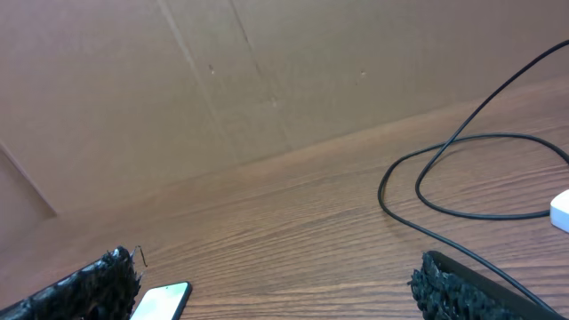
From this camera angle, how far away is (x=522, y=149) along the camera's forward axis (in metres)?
0.376

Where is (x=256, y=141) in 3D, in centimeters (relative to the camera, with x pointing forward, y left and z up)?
(67.3, 5.9, 4.0)

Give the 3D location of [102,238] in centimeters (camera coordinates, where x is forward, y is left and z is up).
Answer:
(64.0, 40.1, -17.8)

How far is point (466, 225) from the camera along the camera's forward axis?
309 millimetres

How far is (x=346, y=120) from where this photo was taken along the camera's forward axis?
24.05 inches

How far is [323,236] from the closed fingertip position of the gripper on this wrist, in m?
0.297

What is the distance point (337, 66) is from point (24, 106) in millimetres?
807

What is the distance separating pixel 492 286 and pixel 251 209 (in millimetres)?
455

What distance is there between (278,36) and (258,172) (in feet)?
0.921

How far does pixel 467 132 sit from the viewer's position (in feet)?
1.501

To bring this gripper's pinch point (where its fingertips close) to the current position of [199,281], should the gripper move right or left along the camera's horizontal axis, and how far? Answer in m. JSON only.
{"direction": "left", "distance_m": 0.113}

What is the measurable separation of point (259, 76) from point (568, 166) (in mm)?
501

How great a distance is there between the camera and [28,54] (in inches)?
26.73

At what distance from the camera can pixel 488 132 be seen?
1.428ft

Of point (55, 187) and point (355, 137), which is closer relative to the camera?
point (355, 137)

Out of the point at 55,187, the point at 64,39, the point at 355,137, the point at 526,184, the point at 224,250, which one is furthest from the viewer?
the point at 55,187

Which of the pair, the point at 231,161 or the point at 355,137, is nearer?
the point at 355,137

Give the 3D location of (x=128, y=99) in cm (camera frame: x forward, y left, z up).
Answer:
(68.5, 36.7, 14.3)

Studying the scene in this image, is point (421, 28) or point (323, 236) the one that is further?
point (421, 28)

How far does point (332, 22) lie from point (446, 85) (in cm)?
24.7

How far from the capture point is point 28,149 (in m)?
0.815

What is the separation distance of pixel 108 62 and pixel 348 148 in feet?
1.864

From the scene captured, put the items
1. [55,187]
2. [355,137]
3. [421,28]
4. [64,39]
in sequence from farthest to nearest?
[55,187]
[64,39]
[355,137]
[421,28]

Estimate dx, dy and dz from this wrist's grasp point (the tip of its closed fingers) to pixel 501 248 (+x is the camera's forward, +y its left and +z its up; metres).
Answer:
(0.176, -0.209, -0.050)

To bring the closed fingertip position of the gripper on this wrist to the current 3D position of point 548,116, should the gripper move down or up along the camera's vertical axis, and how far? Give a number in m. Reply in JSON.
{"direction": "up", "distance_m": 0.096}

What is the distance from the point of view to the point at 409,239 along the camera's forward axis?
32.1 centimetres

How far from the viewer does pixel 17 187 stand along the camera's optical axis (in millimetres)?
892
